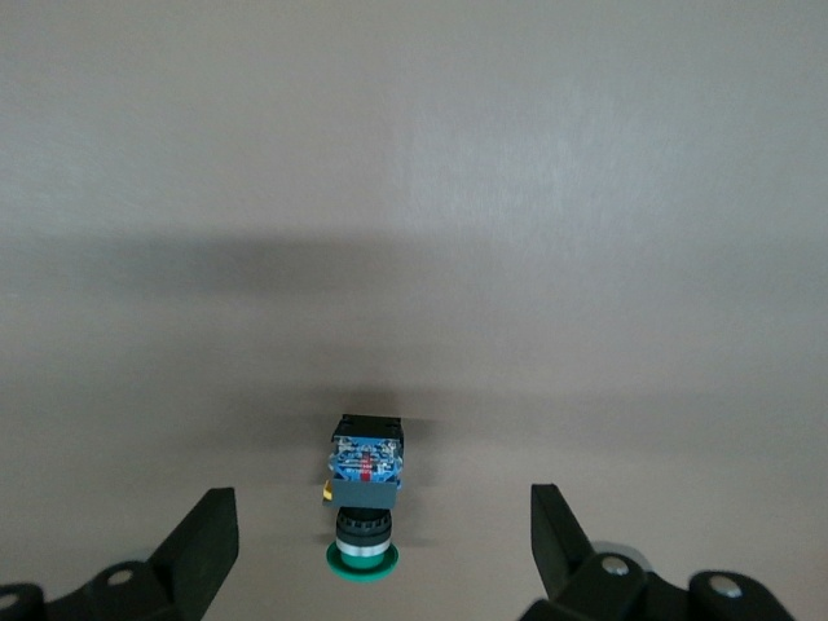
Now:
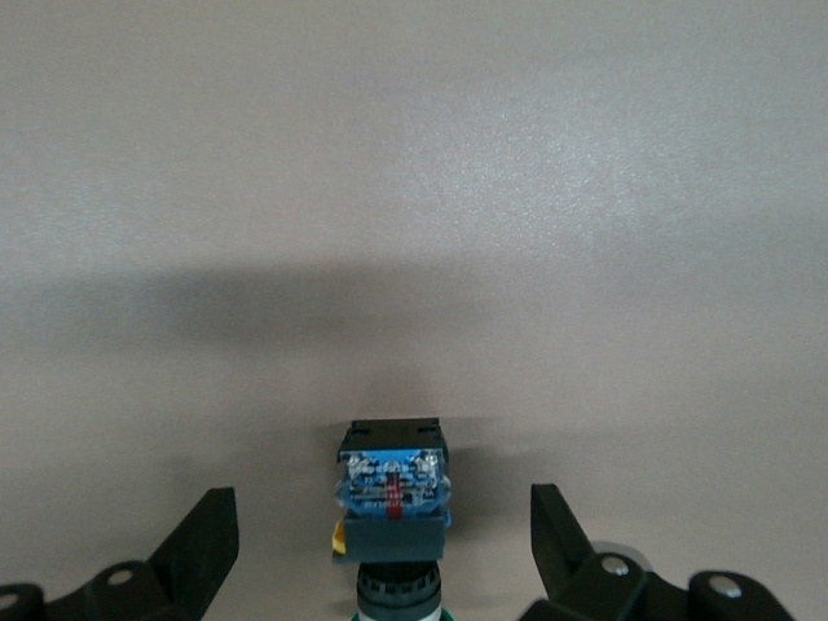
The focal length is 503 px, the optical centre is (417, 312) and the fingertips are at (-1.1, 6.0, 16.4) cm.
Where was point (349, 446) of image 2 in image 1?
[340, 433]
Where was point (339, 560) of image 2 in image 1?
[327, 504]
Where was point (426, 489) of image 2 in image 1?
[386, 464]
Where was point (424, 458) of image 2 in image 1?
[387, 444]
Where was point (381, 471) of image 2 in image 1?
[358, 450]
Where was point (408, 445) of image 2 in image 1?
[377, 435]
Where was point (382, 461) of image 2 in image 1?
[360, 443]
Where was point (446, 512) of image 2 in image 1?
[399, 480]
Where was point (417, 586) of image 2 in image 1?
[375, 524]
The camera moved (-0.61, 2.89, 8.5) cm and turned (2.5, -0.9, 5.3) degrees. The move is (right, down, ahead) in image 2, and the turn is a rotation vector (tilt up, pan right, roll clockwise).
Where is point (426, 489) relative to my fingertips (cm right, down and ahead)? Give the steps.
Match in image 1: (386, 464)
Lens distortion: small
With the camera's turn undone = (386, 464) rotated by (-2.5, 0.9, -5.3) degrees = (409, 490)
Disparity in x = 409 − 426 = -17 px
Pixels from centre = 409 − 417 = -8 px
Depth = (focal length × move right − pixels from centre × move ahead) ÷ disparity = (503 × (-0.61) − (-8) × 8.5) ÷ (-17) = (-306.83 − (-68)) ÷ (-17) = -238.83 ÷ (-17) = 14.0 cm
Right of the camera = (x − centre x) × depth ÷ focal length = (426 − 417) × 14.0 ÷ 503 = 0.3 cm
Down from the camera = (y − centre y) × depth ÷ focal length = (489 − 312) × 14.0 ÷ 503 = 4.9 cm
Offset = (right, down, depth) − fingertips = (0.3, 4.9, 14.0) − (-1.1, 6.0, 16.4) = (1.4, -1.1, -2.4) cm
If I closed now, would that point be between the fingertips? maybe
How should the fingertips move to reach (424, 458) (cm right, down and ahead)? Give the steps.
Match in image 1: (387, 444)
Lens distortion: small
With the camera's turn undone = (387, 444) rotated by (-2.5, 0.9, -5.3) degrees = (408, 470)
Disparity in x = 408 − 424 = -16 px
Pixels from centre = 408 − 417 = -9 px
Depth = (focal length × move right − pixels from centre × move ahead) ÷ disparity = (503 × (-0.61) − (-9) × 8.5) ÷ (-16) = (-306.83 − (-76.5)) ÷ (-16) = -230.33 ÷ (-16) = 14.4 cm
Right of the camera = (x − centre x) × depth ÷ focal length = (424 − 417) × 14.4 ÷ 503 = 0.2 cm
Down from the camera = (y − centre y) × depth ÷ focal length = (458 − 312) × 14.4 ÷ 503 = 4.2 cm
Offset = (right, down, depth) − fingertips = (0.2, 4.2, 14.4) − (-1.1, 6.0, 16.4) = (1.3, -1.8, -2.0) cm
If I closed now, would that point be between the fingertips? no
